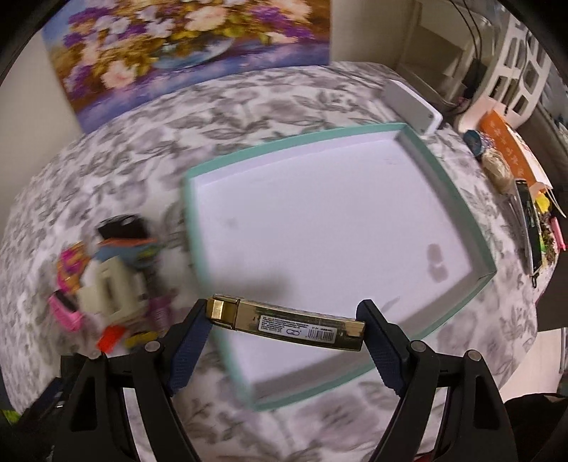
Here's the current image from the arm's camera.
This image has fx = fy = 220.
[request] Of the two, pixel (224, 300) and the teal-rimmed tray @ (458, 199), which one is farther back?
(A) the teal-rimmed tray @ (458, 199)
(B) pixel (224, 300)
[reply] A
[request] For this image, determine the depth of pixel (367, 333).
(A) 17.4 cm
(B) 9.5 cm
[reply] B
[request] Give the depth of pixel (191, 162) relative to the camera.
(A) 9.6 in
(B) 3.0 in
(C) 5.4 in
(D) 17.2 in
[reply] A
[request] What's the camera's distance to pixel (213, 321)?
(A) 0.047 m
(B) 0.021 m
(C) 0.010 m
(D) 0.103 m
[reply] D
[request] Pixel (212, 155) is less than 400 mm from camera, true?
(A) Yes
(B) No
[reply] A
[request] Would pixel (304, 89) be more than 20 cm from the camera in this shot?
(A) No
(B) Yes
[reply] B
